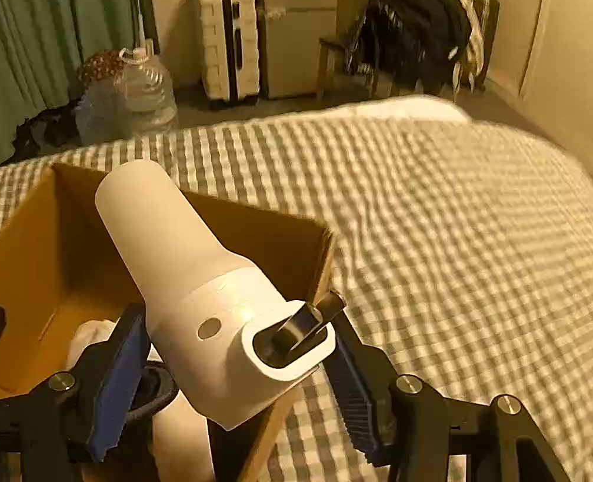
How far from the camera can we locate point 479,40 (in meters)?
1.165

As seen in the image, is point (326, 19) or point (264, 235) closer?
point (264, 235)

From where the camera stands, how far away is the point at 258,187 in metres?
0.394

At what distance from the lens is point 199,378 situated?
0.092 meters

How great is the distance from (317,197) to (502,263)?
22.5 centimetres

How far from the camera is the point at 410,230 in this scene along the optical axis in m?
0.380

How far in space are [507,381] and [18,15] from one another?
2375 millimetres

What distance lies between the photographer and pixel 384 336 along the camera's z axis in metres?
0.298

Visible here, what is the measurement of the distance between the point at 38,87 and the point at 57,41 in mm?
314

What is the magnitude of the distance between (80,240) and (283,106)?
5.549ft

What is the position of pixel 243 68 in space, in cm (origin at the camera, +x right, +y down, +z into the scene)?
(-24.4, -86.8, 166.6)

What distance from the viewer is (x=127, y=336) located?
88 mm

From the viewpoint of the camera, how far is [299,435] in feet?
0.800

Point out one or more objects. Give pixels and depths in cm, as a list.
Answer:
- box (36, 247): 23.1 cm
- bed (471, 247): 37.3 cm
- dark metal clip (304, 323): 9.0 cm

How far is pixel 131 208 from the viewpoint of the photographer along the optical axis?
0.119m

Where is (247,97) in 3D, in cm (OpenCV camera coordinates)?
(-24.6, -76.0, 180.9)

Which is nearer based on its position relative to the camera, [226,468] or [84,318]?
[226,468]

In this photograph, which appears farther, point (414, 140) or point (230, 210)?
point (414, 140)
